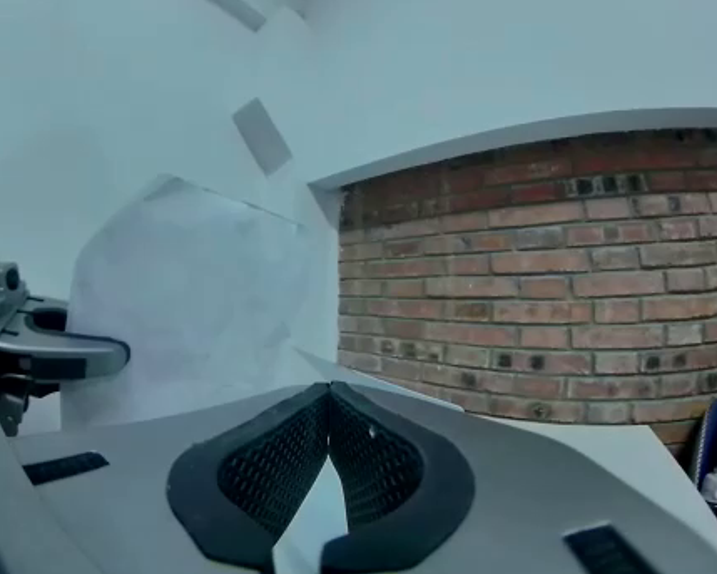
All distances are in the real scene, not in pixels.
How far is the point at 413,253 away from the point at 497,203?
0.261 m

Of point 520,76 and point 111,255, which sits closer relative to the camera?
point 111,255

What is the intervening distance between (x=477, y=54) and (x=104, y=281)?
2.689ft

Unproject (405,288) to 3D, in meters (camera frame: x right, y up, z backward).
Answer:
(0.135, -0.006, -0.733)

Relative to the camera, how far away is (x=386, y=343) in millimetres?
758

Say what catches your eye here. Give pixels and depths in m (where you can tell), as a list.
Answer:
- brick wall (584, 271)
- sheet (199, 288): 0.188 m

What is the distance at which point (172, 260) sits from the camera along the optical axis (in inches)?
6.78

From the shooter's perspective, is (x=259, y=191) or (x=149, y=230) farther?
(x=259, y=191)

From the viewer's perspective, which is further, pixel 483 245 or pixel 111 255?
pixel 483 245

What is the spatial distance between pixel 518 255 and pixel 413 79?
527 millimetres

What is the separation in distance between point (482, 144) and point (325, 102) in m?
0.525

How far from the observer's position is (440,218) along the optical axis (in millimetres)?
681

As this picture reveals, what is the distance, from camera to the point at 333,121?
69.5 cm

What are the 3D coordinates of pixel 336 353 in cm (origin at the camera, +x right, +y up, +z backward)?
(-7.2, -23.1, -86.2)

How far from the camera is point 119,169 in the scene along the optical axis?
0.405m

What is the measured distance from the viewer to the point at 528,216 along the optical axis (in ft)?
1.828

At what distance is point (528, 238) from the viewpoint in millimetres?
558

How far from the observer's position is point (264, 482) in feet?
0.215
